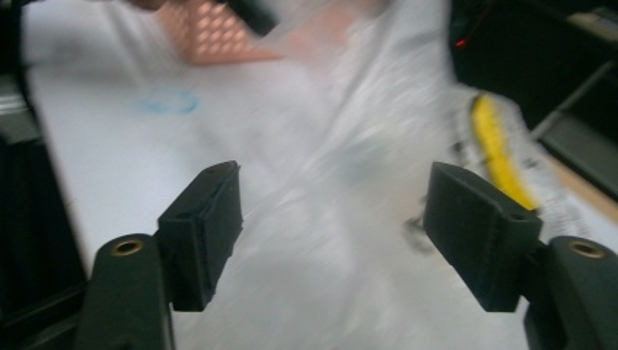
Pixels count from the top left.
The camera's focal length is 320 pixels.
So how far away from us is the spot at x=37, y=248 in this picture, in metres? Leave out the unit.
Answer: 0.200
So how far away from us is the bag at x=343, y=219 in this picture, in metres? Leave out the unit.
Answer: 0.276
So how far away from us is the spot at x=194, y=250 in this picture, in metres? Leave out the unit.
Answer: 0.068
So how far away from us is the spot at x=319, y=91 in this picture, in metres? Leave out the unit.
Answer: 0.408
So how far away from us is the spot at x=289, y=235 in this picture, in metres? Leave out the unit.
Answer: 0.251
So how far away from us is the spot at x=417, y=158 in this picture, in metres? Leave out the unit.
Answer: 0.364
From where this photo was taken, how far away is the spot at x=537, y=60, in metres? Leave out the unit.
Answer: 1.479
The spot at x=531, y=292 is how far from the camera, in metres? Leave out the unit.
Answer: 0.067
